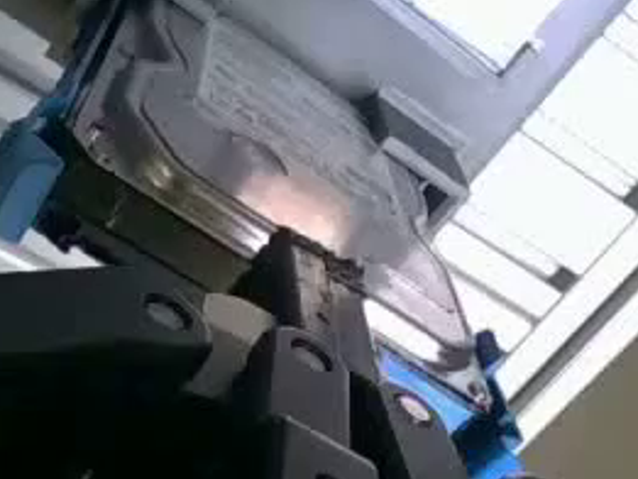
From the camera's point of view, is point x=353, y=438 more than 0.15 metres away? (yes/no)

No

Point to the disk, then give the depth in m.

x=250, y=140, 0.216 metres

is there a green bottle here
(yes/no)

No

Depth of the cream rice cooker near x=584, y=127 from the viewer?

I can't tell, because I don't see any cream rice cooker.

